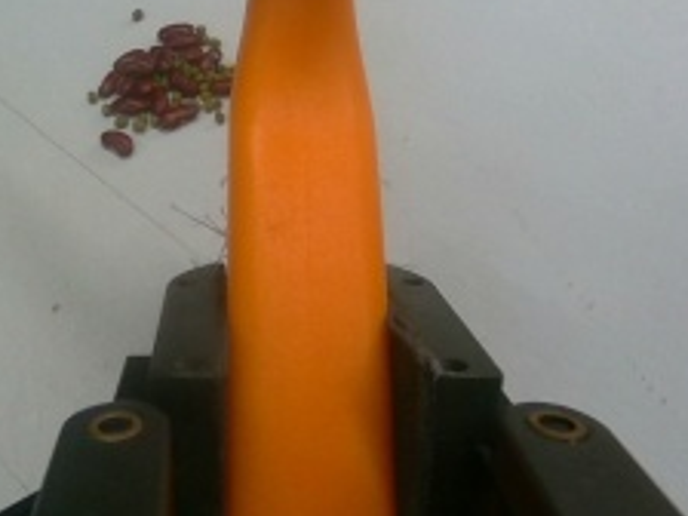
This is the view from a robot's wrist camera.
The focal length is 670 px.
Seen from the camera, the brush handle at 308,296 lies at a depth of 88mm.
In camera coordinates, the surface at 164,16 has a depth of 300mm.
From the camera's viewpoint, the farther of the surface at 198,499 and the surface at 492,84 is the surface at 492,84.
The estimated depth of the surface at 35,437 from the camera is 194mm.
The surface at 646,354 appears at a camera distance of 222mm.
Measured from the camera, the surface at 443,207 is 249mm away.
